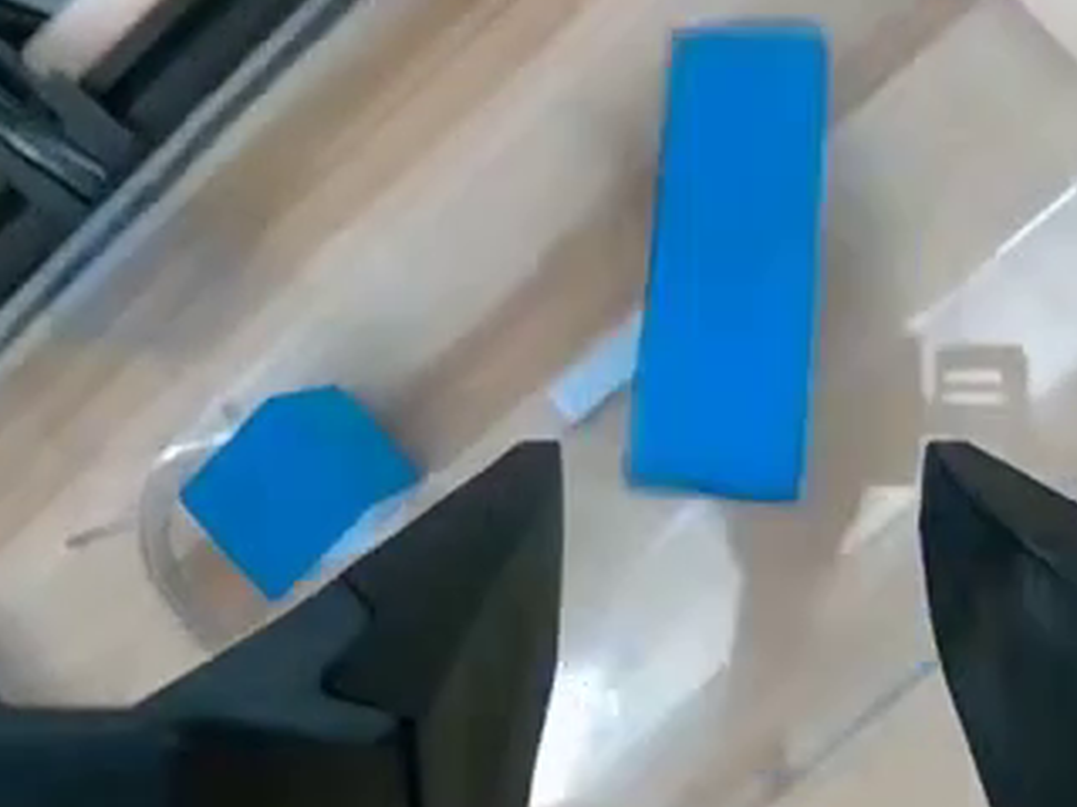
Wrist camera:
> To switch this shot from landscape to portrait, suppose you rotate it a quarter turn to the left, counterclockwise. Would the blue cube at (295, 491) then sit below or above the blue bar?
below
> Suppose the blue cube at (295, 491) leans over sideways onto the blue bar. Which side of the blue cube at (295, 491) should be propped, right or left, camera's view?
right
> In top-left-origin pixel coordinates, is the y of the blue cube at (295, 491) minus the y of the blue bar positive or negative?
positive
